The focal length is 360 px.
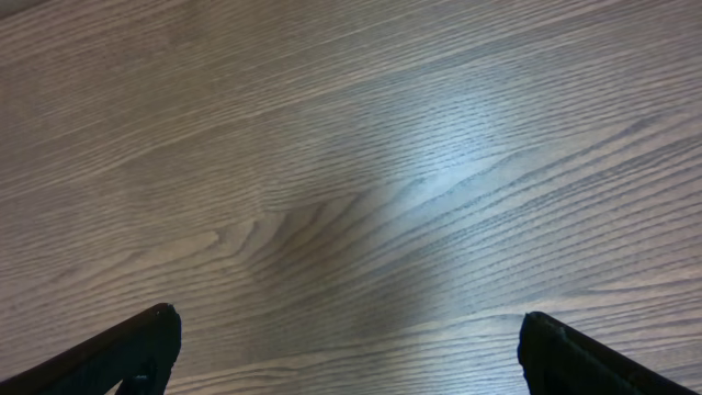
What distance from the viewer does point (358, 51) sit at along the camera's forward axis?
0.303 meters

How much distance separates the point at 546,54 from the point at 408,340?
10.20 inches

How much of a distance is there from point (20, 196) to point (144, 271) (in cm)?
14.9

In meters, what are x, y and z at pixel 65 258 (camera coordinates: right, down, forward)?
(-0.274, 0.057, 0.336)

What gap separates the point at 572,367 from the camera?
74mm

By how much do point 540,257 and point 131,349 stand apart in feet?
0.946

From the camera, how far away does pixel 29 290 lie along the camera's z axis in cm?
34.1

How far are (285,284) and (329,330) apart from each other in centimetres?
5.5

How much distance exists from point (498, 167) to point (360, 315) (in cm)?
16.8

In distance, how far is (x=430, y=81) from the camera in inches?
11.62

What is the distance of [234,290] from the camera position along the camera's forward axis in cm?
31.6

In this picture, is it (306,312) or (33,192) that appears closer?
(306,312)

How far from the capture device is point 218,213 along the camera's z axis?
317 mm

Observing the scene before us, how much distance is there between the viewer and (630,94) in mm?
276

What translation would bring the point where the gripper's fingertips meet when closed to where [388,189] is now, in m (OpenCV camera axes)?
(0.032, -0.041, 0.204)

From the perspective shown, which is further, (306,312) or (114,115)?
(114,115)

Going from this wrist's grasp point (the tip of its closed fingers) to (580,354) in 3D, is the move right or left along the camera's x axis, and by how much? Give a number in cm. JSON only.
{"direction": "right", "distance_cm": 4.7}

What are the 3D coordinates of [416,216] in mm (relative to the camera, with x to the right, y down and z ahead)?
(53, 15, 296)

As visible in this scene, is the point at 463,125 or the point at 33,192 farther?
the point at 33,192

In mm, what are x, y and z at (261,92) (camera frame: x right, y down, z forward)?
(-80, -93, 313)

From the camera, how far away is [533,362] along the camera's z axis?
3.49 inches

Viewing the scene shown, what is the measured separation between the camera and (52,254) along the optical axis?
13.31 inches

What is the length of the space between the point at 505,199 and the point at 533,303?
3.42 inches

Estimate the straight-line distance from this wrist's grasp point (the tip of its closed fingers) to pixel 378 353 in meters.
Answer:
0.228

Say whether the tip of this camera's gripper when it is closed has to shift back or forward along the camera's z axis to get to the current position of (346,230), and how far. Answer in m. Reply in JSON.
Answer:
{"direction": "forward", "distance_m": 0.208}
